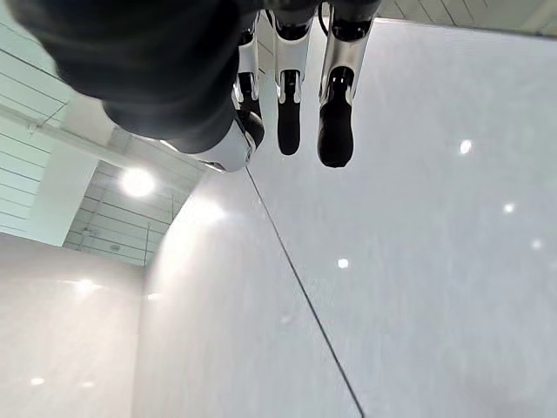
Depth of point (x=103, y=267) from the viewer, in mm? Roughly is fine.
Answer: 1129 millimetres
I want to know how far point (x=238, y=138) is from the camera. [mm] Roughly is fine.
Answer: 85 millimetres
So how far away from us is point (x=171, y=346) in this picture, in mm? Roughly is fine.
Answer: 745 millimetres
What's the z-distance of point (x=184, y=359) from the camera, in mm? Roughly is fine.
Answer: 643 millimetres
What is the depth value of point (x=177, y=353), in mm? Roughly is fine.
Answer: 696 millimetres
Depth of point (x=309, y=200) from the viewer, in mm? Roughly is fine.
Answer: 453 millimetres
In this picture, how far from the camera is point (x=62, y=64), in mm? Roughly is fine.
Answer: 46 millimetres
